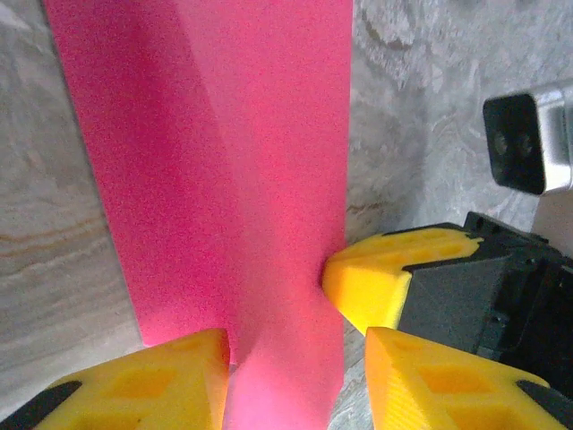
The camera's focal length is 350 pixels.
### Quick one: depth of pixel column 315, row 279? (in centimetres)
15.4 centimetres.

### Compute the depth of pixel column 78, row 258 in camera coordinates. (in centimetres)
8.5 centimetres.

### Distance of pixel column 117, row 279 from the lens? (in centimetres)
9.3 centimetres.

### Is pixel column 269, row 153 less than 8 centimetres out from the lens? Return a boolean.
False

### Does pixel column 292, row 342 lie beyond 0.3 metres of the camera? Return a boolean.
False

